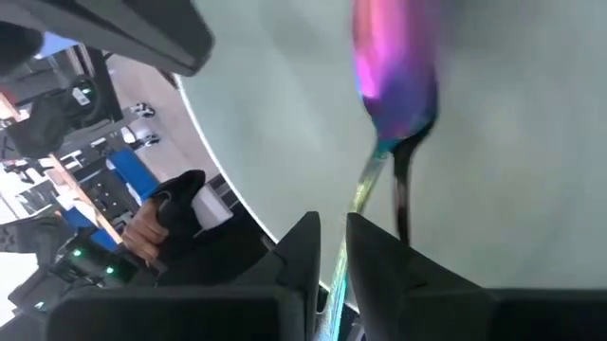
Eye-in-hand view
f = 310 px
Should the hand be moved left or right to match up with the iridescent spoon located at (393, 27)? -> The iridescent spoon located at (393, 27) is positioned to the gripper's right.
